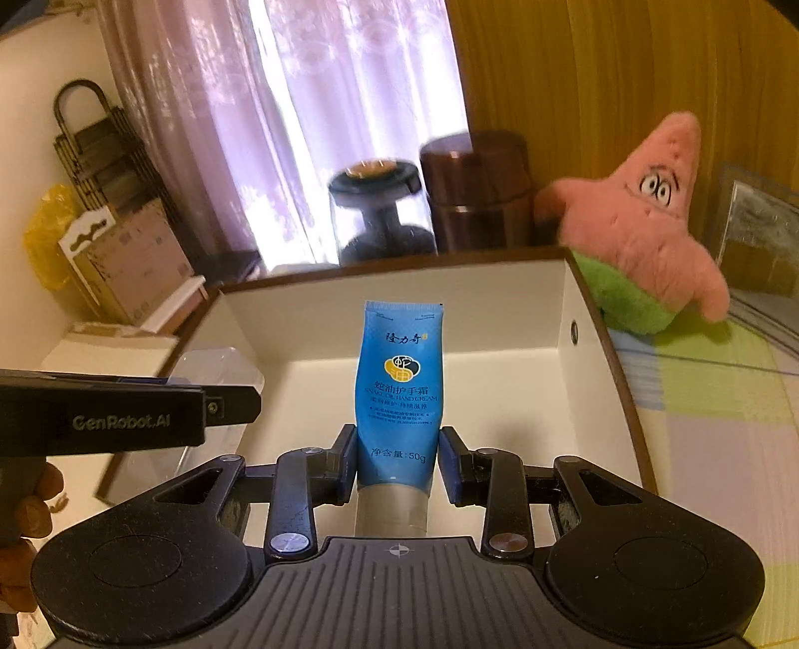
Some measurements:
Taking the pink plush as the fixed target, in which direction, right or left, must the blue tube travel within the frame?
Right
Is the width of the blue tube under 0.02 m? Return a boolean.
False
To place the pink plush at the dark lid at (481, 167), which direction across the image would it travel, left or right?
Left
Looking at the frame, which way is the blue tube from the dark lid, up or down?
Down
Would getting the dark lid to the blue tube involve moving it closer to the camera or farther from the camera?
Closer
